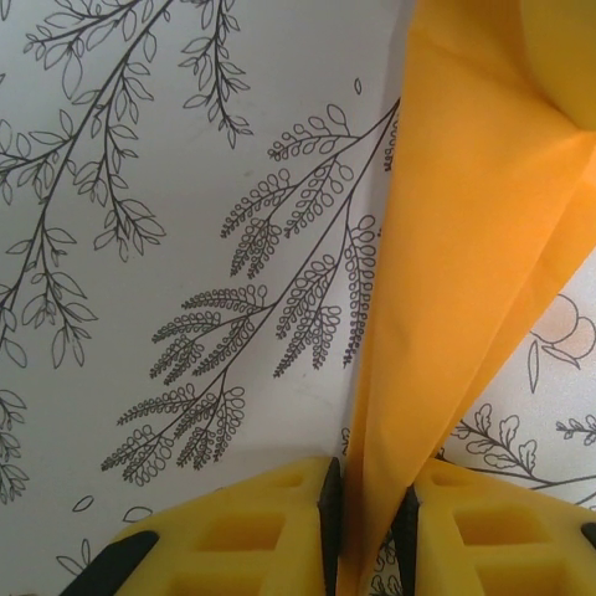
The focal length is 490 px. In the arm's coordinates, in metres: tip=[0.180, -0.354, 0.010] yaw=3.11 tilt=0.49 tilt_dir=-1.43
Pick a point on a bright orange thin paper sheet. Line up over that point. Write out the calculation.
Bright orange thin paper sheet: pixel (499, 207)
Spot straight below the gripper: (368, 475)
Offset right in the image ≈ 0.024 m
Offset up in the image ≈ 0.050 m
Image right, in the arm's axes = (cos(yaw), sin(yaw)) = (cos(3.11), sin(3.11)) = (-1.000, 0.032)
Image up, in the arm's axes = (-sin(yaw), cos(yaw)) = (-0.032, -1.000)
Move = offset right * image right + offset up * image up = 0.024 * (-1.000, 0.032) + 0.050 * (-0.032, -1.000) = (-0.026, -0.049) m
New position = tip + move = (0.180, -0.354) + (-0.026, -0.049) = (0.154, -0.403) m
Distance to move = sqrt((-0.026)^2 + (-0.049)^2) = 0.055 m
Lined up before moving (within 0.02 m)? 0.055 >= 0.02, so no
